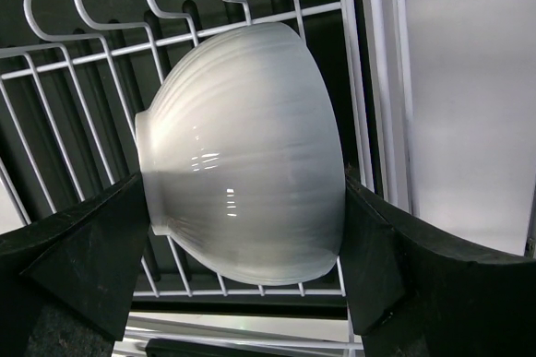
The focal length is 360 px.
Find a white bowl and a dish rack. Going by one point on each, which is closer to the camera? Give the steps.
White bowl: at (238, 139), depth: about 12.1 cm
Dish rack: at (79, 38), depth: about 25.2 cm
Comparison: 12.1 < 25.2
Closer: white bowl
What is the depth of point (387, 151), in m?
0.23
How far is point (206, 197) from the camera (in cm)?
12.3
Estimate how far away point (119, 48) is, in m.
0.25
